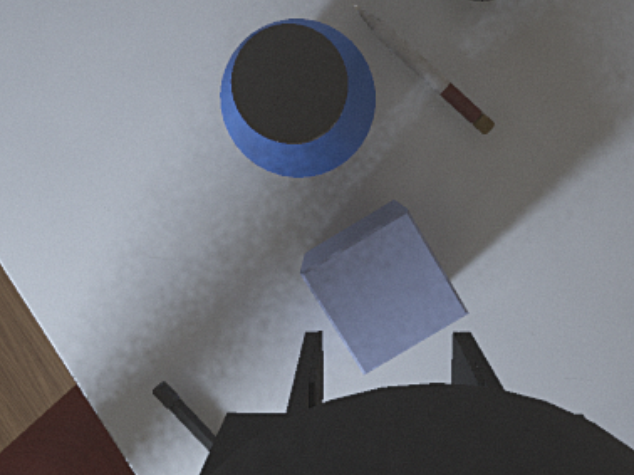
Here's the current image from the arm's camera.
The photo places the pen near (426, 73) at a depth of 263mm.
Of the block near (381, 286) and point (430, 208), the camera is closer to the block near (381, 286).
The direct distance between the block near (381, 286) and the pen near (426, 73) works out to 105mm.
